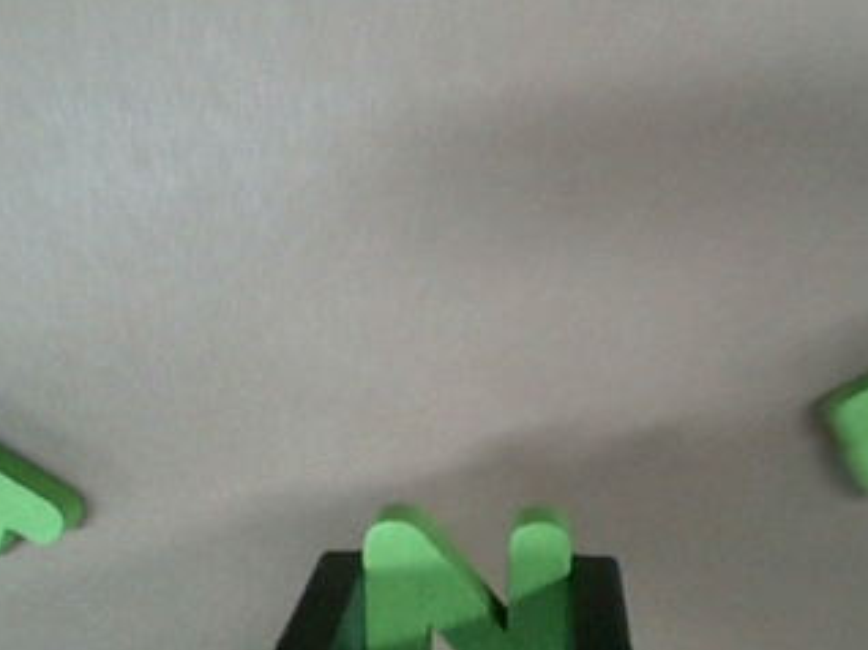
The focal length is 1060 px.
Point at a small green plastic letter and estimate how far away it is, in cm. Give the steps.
Position in the image: (424, 591)
Endpoints: (365, 615), (567, 618)
Size in pixels = sqrt((567 - 365)**2 + (618 - 615)**2) = 202 px
Actual size ~ 2.8 cm
Depth = focal length * actual size / size in pixels = 1060 * 2.8 / 202 = 14.7 cm
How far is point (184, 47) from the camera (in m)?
0.181
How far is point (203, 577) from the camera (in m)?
0.190
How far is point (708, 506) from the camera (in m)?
0.187
